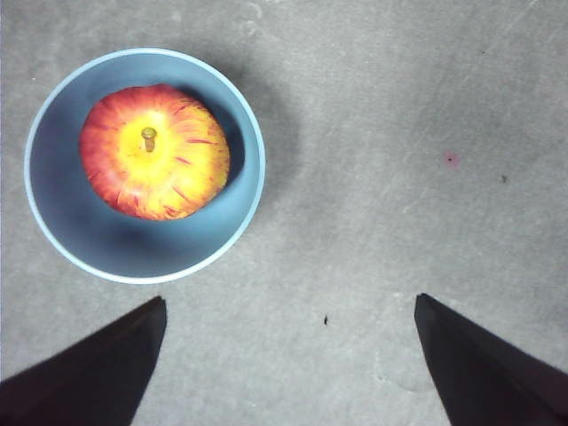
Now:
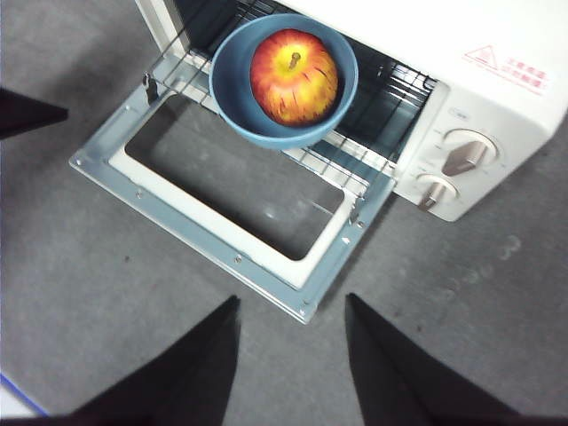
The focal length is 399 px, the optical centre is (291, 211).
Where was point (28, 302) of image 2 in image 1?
out of view
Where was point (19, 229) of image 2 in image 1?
out of view
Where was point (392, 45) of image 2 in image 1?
out of view
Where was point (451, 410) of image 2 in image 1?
on the gripper
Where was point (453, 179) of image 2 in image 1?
out of view
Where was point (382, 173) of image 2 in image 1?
out of view
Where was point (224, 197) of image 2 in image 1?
out of view
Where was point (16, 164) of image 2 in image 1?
out of view
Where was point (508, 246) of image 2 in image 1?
out of view
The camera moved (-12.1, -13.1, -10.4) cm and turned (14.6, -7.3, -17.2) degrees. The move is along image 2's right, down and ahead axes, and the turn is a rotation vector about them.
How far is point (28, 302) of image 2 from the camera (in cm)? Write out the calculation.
In image 1: out of view, so can't triangulate
Depth by eye ≈ 40.4 cm
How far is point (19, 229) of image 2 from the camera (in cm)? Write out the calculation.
In image 1: out of view, so can't triangulate
Depth by eye ≈ 42.9 cm
